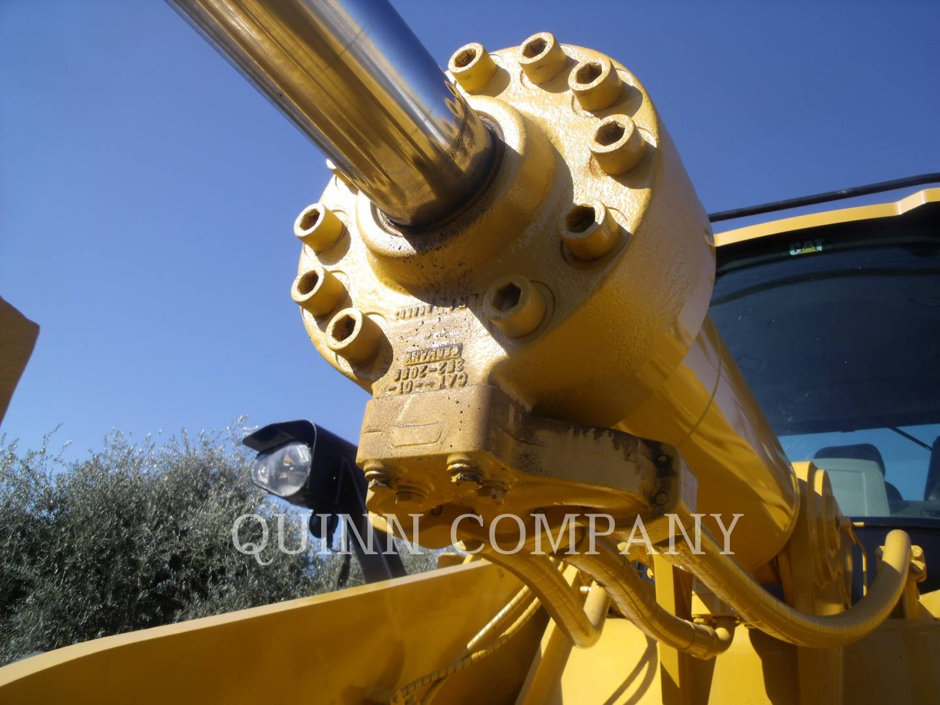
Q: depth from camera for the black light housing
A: 3.32 m
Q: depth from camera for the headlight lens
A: 3.33 m
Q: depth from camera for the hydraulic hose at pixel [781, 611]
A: 2.90 m
